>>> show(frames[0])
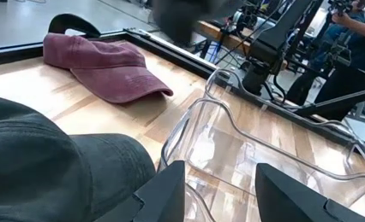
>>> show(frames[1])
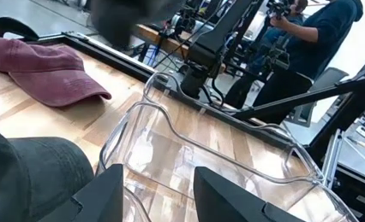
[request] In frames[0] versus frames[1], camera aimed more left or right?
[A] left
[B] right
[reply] [A] left
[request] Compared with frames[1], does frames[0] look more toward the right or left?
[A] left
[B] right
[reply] [A] left
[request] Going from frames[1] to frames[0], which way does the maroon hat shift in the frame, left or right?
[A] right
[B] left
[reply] [A] right
